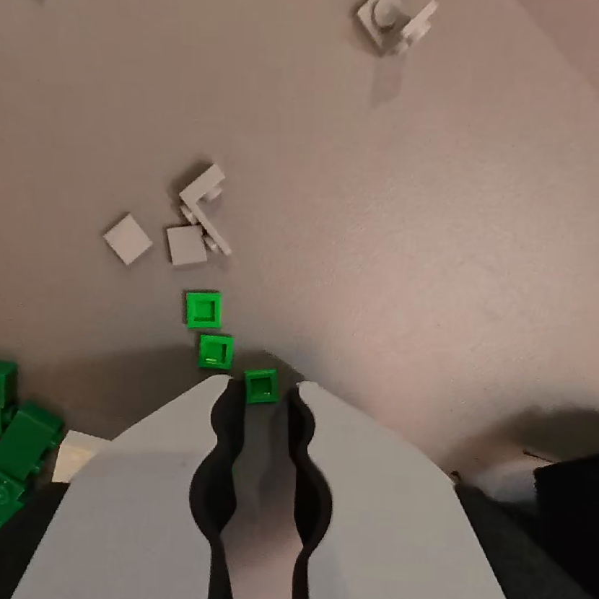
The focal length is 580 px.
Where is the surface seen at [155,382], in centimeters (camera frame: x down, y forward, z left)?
(2.1, 14.0, 3.6)

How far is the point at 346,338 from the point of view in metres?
0.144

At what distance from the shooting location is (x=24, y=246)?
13.1 cm

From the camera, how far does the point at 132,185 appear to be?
13.2 centimetres

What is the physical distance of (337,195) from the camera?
0.455 ft

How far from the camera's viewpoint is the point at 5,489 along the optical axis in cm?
12.6

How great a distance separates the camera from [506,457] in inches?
6.12

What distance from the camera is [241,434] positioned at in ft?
0.393

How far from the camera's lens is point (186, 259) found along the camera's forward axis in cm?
13.3

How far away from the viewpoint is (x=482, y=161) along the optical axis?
0.466 feet
